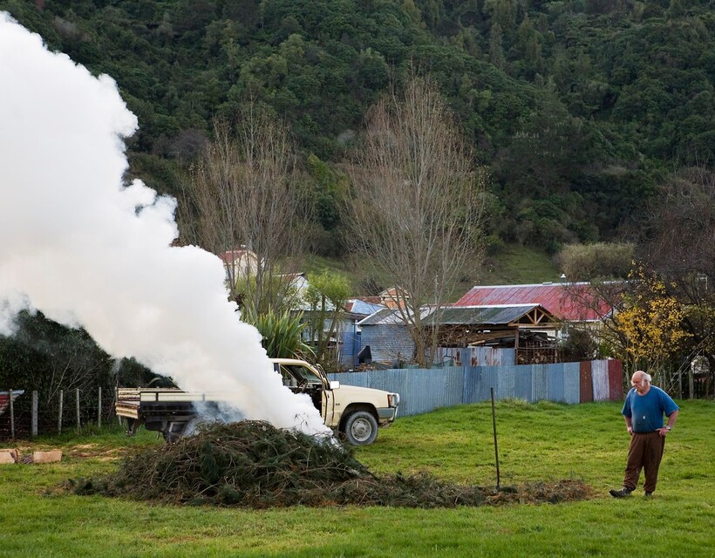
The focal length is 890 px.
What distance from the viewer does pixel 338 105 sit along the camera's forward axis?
260 feet

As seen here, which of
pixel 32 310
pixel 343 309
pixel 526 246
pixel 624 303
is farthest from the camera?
pixel 526 246

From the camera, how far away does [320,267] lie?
62438 millimetres

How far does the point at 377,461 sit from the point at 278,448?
13.4 ft

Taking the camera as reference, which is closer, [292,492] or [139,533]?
[139,533]

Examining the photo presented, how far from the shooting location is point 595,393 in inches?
1239

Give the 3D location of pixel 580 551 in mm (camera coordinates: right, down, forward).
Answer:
(2261, 2765, 8984)

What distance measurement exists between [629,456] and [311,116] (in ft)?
217

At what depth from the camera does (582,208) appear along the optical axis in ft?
253

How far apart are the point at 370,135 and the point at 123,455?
2108 cm

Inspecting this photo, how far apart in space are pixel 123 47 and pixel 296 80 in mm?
15566

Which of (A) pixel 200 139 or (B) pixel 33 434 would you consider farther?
(A) pixel 200 139

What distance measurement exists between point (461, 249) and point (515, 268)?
37.7 meters

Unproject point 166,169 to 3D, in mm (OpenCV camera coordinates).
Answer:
(-11972, -6845, 55375)

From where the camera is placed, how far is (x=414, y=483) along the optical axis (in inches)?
504

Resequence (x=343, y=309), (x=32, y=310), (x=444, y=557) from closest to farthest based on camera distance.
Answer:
(x=444, y=557), (x=32, y=310), (x=343, y=309)

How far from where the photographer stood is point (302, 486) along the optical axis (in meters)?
12.5

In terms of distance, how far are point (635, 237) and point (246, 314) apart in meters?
34.2

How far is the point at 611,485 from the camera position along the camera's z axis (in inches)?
542

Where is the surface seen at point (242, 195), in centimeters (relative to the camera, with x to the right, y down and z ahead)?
(-435, -316, 3356)

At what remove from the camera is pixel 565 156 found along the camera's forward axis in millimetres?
78812

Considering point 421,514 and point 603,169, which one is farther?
point 603,169

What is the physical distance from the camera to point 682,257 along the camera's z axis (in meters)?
33.2
